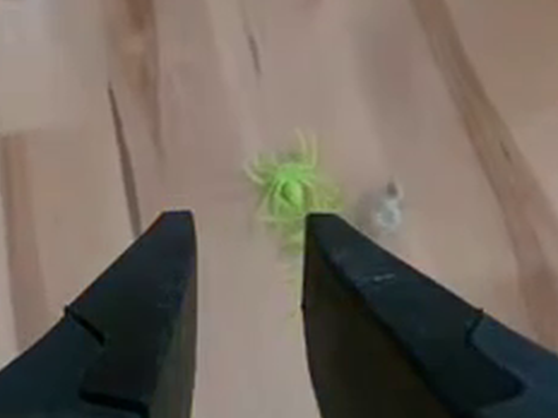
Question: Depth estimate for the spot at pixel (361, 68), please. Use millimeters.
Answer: The estimated depth of the spot at pixel (361, 68) from the camera is 289 mm.

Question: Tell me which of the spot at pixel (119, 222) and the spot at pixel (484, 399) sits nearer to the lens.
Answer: The spot at pixel (119, 222) and the spot at pixel (484, 399) differ in depth, and the closer of them is the spot at pixel (484, 399).

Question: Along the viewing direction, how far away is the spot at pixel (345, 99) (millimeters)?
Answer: The spot at pixel (345, 99) appears at a camera distance of 284 mm.

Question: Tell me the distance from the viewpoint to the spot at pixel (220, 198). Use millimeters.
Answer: The distance from the camera to the spot at pixel (220, 198) is 270 mm.

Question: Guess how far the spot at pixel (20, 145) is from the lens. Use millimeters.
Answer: Along the camera's viewing axis, the spot at pixel (20, 145) is 276 mm out.

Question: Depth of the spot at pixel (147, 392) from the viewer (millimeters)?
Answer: The spot at pixel (147, 392) appears at a camera distance of 62 mm.

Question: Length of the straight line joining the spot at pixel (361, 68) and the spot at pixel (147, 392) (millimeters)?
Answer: The distance of the spot at pixel (361, 68) from the spot at pixel (147, 392) is about 239 mm.

